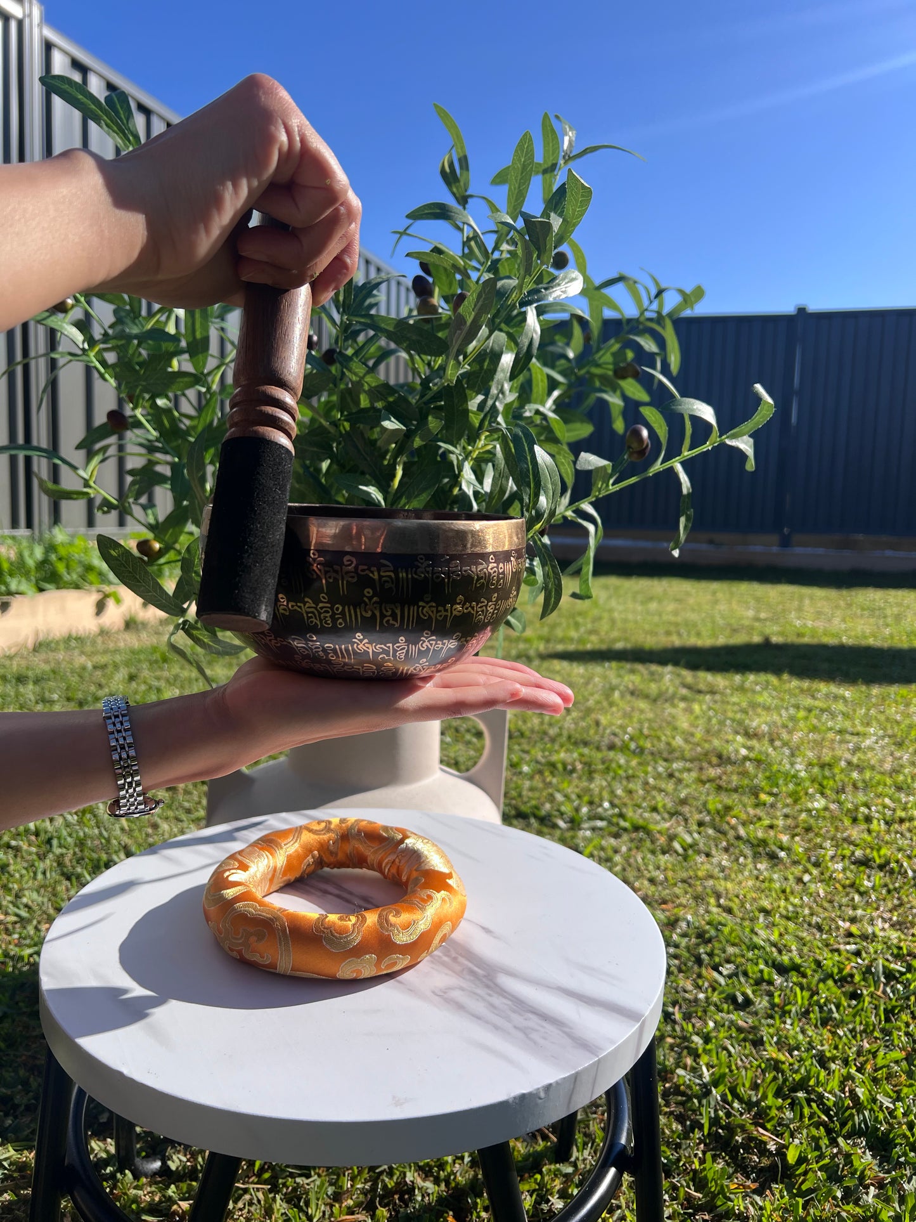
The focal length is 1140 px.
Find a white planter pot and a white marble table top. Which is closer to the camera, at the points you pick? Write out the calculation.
White planter pot: at (370, 775), depth ~ 77.4 cm
White marble table top: at (353, 1040), depth ~ 44.7 cm
Comparison: 44.7 < 77.4
Closer to the camera: white marble table top
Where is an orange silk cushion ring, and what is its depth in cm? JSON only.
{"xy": [343, 929], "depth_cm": 47.6}
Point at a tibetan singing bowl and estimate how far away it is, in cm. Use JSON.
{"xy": [388, 590], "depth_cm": 49.8}
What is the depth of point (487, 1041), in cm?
45.2
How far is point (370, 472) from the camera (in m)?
0.753
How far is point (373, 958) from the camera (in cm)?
47.9
